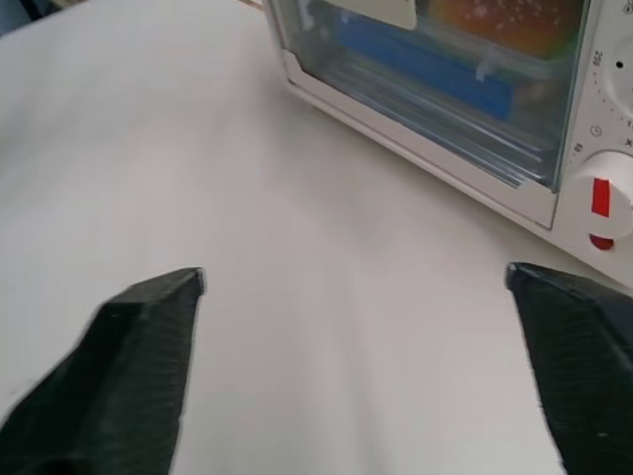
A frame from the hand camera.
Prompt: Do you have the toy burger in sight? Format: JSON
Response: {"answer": true}

